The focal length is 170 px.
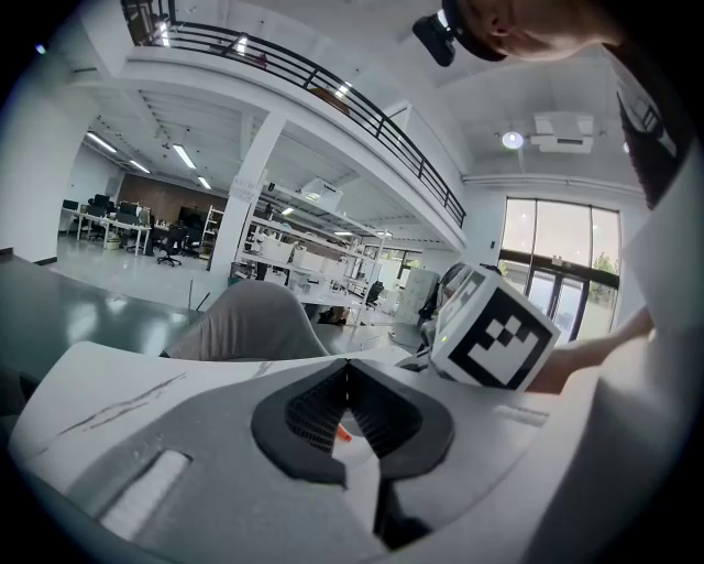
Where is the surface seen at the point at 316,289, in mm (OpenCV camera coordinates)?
(-484, 138, 2390)

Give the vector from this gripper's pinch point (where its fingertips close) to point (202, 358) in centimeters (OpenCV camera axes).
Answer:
(-46.5, 19.3, 28.0)

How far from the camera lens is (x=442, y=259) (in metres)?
4.810

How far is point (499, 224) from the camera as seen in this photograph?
11.975 feet

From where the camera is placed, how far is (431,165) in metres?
3.040

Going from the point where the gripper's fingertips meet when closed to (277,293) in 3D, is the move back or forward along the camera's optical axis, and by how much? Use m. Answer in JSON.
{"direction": "forward", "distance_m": 0.438}

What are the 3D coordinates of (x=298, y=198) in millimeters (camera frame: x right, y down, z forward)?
(-607, -967, 1829)

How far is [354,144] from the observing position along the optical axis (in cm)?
189.0

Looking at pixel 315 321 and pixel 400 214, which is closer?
pixel 315 321

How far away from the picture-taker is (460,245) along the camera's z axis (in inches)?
166.13

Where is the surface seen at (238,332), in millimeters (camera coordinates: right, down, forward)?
(-371, 175, 482)

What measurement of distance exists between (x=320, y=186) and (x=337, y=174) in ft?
4.120

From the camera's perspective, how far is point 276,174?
10.562 feet

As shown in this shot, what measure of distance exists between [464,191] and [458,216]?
1135 mm

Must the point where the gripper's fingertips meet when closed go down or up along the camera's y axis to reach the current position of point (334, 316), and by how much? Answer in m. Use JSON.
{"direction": "down", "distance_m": 0.554}

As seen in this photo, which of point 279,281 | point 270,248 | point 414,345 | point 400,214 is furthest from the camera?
point 400,214

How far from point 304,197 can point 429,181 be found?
2931 millimetres

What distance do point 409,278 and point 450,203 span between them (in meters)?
2.591

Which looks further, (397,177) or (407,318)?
(407,318)

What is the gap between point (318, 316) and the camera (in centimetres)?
259.9

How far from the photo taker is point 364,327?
3091mm

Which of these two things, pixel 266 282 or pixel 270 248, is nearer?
pixel 266 282

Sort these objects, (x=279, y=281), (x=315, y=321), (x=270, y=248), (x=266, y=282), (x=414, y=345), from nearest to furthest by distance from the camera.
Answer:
(x=266, y=282), (x=270, y=248), (x=279, y=281), (x=315, y=321), (x=414, y=345)

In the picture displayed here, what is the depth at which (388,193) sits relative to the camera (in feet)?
8.665

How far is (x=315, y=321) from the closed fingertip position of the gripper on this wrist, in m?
2.608

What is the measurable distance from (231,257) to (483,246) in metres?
5.648

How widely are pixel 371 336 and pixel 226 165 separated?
16.516 feet
